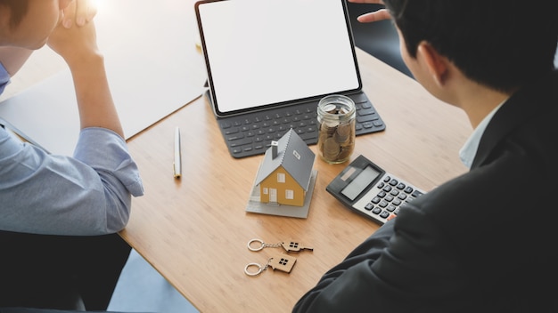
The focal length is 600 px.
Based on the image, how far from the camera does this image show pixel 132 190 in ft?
3.63

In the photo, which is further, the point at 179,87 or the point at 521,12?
the point at 179,87

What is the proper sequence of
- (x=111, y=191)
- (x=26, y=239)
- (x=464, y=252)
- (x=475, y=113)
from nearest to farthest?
(x=464, y=252) < (x=475, y=113) < (x=111, y=191) < (x=26, y=239)

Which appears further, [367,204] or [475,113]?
[367,204]

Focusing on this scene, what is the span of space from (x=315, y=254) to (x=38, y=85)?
0.77 metres

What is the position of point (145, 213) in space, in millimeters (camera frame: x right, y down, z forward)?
(-247, 107, 1121)

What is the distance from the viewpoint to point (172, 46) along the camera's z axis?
1474 millimetres

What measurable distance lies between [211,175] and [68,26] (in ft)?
1.32

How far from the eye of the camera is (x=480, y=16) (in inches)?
28.5

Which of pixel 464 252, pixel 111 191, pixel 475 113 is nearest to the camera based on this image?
pixel 464 252

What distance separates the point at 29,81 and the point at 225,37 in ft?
1.75

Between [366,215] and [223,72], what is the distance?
0.45 metres

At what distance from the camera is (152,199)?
114 centimetres

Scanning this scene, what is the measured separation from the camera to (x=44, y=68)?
153 centimetres

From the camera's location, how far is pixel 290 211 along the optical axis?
3.62ft

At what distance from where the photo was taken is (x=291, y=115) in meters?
1.29

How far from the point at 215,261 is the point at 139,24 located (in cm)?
81

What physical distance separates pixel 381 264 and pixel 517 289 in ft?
0.55

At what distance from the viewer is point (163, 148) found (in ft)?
4.09

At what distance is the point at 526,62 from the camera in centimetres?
76

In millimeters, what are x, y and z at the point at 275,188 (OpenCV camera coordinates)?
(-6, 59, 1095)

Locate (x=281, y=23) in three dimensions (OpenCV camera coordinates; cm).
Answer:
(0, -29, 131)

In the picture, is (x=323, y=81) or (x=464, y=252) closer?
(x=464, y=252)
